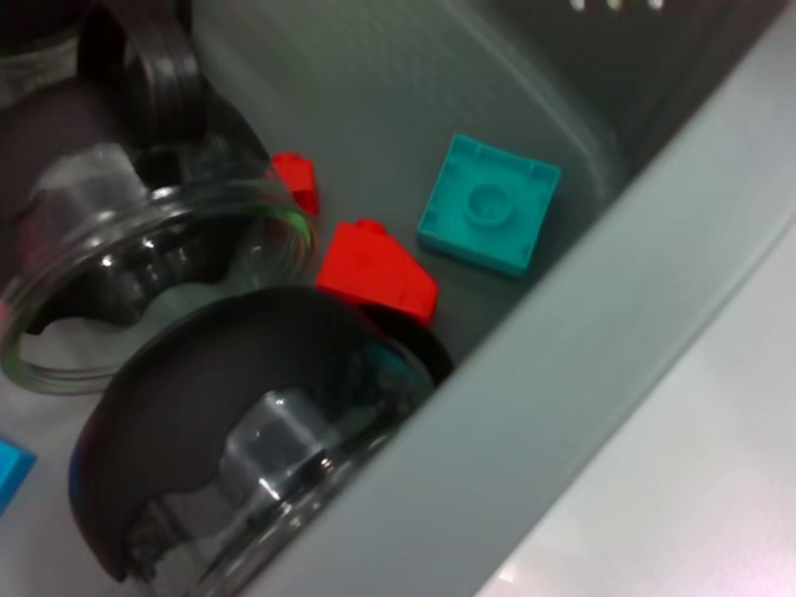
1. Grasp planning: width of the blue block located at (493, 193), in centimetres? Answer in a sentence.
For the blue block located at (493, 193), the width is 3.2 centimetres.
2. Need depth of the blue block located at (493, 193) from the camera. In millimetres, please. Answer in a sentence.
The depth of the blue block located at (493, 193) is 216 millimetres.
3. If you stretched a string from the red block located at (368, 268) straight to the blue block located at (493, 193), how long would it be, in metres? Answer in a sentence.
The red block located at (368, 268) and the blue block located at (493, 193) sit about 0.044 metres from each other.
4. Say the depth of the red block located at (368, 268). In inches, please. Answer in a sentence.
The red block located at (368, 268) is at a depth of 7.9 inches.
